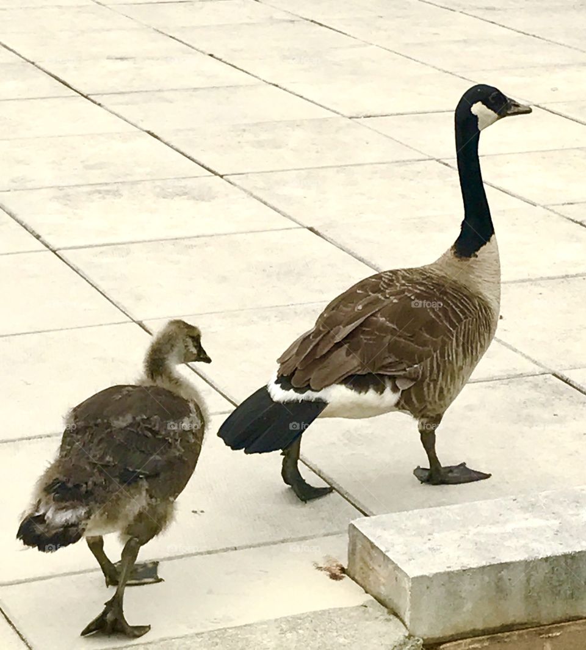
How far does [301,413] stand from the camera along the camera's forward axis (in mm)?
5871

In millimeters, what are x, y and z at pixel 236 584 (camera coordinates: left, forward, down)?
(229, 5672, 1050)

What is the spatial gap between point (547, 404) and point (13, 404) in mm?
2810

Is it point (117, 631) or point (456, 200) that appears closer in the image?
point (117, 631)

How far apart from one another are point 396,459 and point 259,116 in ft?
21.3

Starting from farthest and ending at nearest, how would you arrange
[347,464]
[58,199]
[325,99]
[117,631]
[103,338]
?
[325,99], [58,199], [103,338], [347,464], [117,631]

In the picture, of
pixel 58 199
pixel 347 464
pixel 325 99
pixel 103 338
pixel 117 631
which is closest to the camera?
pixel 117 631

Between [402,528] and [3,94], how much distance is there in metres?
8.87

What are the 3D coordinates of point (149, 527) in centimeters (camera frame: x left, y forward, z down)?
(54, 525, 76)

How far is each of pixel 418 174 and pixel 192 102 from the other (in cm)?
286

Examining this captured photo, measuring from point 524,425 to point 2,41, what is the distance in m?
10.1

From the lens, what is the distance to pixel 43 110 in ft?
42.2

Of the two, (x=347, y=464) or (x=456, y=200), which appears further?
(x=456, y=200)

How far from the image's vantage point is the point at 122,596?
5281mm

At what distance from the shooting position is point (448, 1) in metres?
18.4

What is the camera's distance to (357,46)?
15641 millimetres

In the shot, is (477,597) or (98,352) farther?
(98,352)

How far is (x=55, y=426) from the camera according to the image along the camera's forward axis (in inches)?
276

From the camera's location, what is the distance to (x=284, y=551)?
596cm

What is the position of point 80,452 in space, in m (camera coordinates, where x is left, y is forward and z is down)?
(0.77, 5.09, 0.46)

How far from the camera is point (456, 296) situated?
6402 mm

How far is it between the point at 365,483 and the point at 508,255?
3518mm

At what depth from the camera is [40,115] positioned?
1273cm
